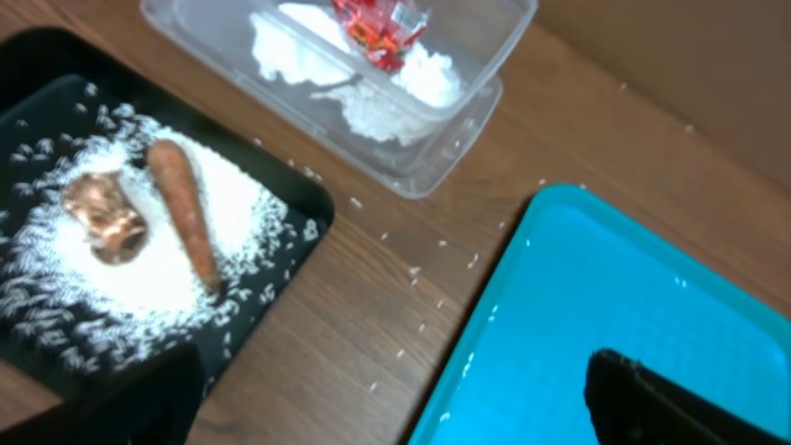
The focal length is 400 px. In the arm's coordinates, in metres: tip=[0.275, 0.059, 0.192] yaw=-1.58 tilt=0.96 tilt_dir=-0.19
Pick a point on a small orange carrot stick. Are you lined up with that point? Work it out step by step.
Small orange carrot stick: at (168, 162)
Spot straight below the gripper: (316, 407)
Error right in the image ≈ -0.124 m
Error up in the image ≈ 0.155 m
Image right, in the arm's axes = (cos(yaw), sin(yaw)) = (cos(-1.58), sin(-1.58)) = (-0.009, -1.000)
Image up, in the arm's axes = (-sin(yaw), cos(yaw)) = (1.000, -0.009)
Move = error right * image right + error up * image up = -0.124 * (-0.009, -1.000) + 0.155 * (1.000, -0.009) = (0.156, 0.123) m
Target = tip + move = (0.275, 0.059) + (0.156, 0.123) = (0.431, 0.182) m
Length of the move = sqrt(0.156^2 + 0.123^2) = 0.199 m
Lined up (within 0.02 m)? 0.199 >= 0.02, so no
